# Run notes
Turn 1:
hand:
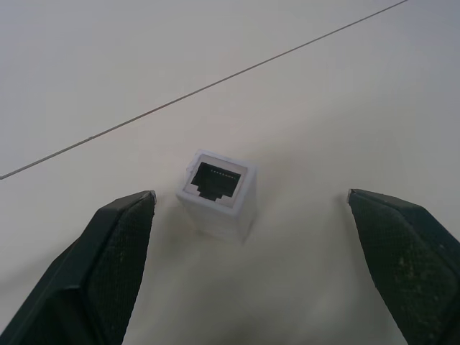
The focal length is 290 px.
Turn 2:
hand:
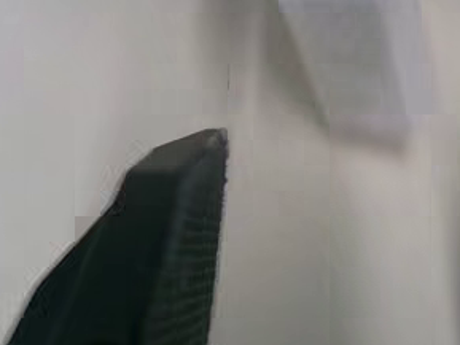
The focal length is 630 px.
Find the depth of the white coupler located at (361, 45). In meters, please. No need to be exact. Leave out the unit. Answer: 0.10
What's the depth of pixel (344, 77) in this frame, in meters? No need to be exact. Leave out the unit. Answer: 0.11
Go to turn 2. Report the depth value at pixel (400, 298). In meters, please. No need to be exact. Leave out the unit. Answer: 0.11
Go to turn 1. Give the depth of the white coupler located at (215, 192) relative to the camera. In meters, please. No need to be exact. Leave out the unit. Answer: 0.10
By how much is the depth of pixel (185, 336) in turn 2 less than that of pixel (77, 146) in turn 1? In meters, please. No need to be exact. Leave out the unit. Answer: 0.06
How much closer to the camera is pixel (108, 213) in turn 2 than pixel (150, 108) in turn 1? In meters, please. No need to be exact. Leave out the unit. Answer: 0.07
